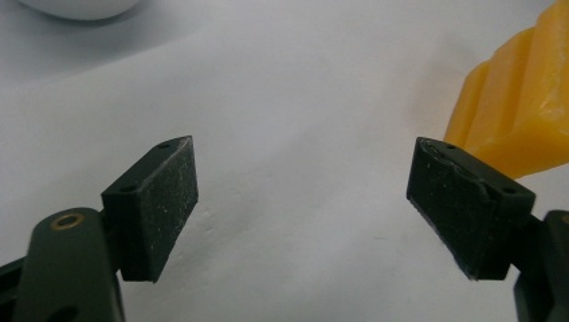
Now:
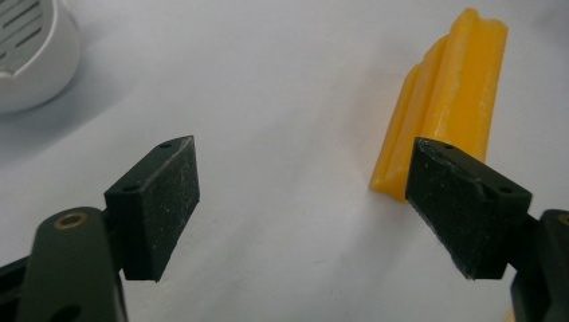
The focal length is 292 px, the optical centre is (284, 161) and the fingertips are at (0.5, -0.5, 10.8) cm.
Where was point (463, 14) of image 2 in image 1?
[556, 4]
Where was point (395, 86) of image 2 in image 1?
[457, 83]
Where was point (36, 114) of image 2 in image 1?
[89, 33]
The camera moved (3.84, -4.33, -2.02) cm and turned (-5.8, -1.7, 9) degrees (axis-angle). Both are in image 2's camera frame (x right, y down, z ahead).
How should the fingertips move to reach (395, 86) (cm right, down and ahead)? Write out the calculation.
Same point in image 1: (457, 83)
Lens distortion: small
With the camera's turn undone = (457, 83) rotated by (5.8, 1.7, -9) degrees = (458, 20)
Disparity in y = 20 - 86 = -66 px
Pixels from centre = 20 - 161 = -141 px
Depth = (focal length · move down - pixels from centre · move ahead) / disparity = (292 · (-4.33) - (-141) · (-2.02)) / (-66) = (-1264.36 - 284.82) / (-66) = -1549.18 / (-66) = 23.5 cm
Right of the camera = (x - centre x) · depth / focal length = (395 - 284) · 23.5 / 292 = 8.9 cm
Down from the camera = (y - centre y) · depth / focal length = (86 - 161) · 23.5 / 292 = -6.0 cm
Offset = (right, down, depth) - fingertips = (8.9, -6.0, 23.5) - (0.5, -0.5, 10.8) = (8.4, -5.5, 12.7) cm
Between the fingers? no
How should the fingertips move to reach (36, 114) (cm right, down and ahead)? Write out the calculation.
Same point in image 1: (89, 33)
Lens distortion: small
With the camera's turn undone = (89, 33) rotated by (5.8, 1.7, -9) degrees = (73, 32)
Disparity in y = 32 - 114 = -82 px
Pixels from centre = 32 - 161 = -129 px
Depth = (focal length · move down - pixels from centre · move ahead) / disparity = (292 · (-4.33) - (-129) · (-2.02)) / (-82) = (-1264.36 - 260.58) / (-82) = -1524.94 / (-82) = 18.6 cm
Right of the camera ≈ -16.0 cm
Down from the camera ≈ -3.0 cm
Offset = (right, down, depth) - fingertips = (-16.0, -3.0, 18.6) - (0.5, -0.5, 10.8) = (-16.5, -2.5, 7.8) cm
Between the fingers? no
